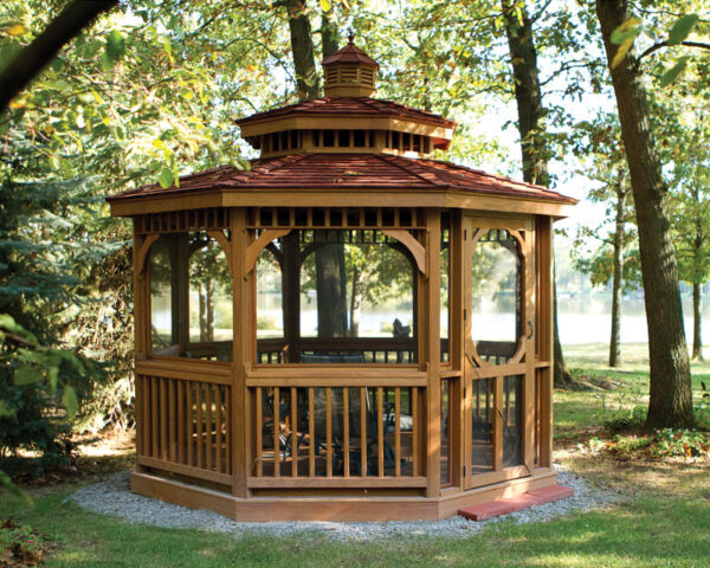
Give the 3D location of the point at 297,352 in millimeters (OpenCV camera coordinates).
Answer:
(-639, 758, 8805)

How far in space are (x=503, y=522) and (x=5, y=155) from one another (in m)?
5.72

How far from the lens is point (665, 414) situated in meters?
8.63

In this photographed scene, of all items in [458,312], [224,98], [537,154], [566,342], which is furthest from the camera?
[566,342]

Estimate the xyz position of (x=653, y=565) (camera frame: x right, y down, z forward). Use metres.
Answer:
(1.92, 1.81, 5.09)

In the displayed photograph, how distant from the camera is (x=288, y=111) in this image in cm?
693

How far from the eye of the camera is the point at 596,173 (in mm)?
19203

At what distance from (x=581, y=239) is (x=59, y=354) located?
1986 cm

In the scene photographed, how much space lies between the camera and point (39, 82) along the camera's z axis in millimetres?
4312

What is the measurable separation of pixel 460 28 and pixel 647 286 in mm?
5736

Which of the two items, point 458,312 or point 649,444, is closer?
point 458,312

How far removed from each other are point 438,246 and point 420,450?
1619mm

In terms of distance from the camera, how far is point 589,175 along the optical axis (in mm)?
19078

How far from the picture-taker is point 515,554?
529cm

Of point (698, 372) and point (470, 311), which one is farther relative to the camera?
point (698, 372)

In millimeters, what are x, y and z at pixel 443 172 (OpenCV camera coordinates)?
(735, -932, 6586)

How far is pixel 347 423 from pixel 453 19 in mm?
8775

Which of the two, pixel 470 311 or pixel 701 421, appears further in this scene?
pixel 701 421

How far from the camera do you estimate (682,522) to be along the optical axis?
605cm

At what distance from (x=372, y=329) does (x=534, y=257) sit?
61.2 feet

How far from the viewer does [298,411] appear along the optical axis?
7418 millimetres

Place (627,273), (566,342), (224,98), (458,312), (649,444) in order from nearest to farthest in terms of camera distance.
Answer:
1. (458,312)
2. (649,444)
3. (224,98)
4. (627,273)
5. (566,342)

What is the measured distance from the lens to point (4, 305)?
7609 mm
